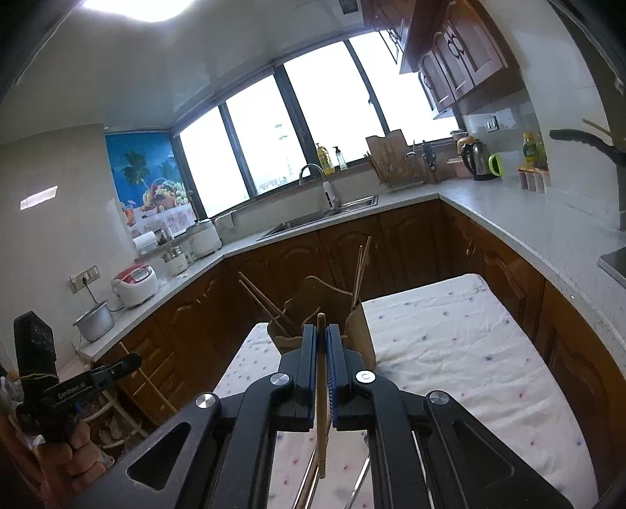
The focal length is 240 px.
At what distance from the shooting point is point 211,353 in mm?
1311

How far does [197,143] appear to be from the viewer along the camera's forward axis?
2.046 m

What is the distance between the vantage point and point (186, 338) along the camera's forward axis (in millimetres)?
1162

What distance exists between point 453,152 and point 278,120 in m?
1.478

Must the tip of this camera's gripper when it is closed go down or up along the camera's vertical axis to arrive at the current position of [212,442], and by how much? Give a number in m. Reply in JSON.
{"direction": "down", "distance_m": 0.018}

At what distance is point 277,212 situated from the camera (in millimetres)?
1985

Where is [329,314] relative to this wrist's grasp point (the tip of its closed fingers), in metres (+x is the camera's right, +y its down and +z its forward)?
(0.018, 0.040, 0.267)

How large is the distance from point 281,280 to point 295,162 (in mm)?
1068

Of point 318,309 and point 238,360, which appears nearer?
point 318,309

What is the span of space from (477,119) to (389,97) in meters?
0.738

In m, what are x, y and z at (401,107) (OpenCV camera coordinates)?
(0.676, -1.302, 1.547)

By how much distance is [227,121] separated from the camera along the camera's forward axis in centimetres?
189.4

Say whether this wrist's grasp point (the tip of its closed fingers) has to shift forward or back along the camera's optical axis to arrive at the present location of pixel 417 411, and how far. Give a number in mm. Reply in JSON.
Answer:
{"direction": "back", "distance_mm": 62}

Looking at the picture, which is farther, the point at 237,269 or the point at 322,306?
the point at 237,269

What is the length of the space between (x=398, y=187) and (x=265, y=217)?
3.707 feet

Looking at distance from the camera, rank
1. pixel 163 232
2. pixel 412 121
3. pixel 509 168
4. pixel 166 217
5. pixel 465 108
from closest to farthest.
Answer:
pixel 509 168
pixel 465 108
pixel 412 121
pixel 163 232
pixel 166 217

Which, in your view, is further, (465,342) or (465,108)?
(465,108)

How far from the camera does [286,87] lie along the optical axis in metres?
1.668

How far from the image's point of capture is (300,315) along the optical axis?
42.3 centimetres

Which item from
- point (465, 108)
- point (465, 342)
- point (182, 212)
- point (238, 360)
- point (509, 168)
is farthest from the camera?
point (182, 212)

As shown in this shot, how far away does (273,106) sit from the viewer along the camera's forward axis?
5.835 feet

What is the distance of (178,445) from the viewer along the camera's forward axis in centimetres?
5.1

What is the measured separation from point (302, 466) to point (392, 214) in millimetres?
1208

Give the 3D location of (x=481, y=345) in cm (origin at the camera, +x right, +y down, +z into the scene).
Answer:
(28.3, 13.2, 33.0)

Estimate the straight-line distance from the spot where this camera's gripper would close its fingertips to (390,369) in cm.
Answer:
31.1

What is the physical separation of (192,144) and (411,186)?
2.185 metres

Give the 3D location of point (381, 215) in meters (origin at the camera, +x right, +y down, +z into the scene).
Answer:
(0.345, -0.286, 1.249)
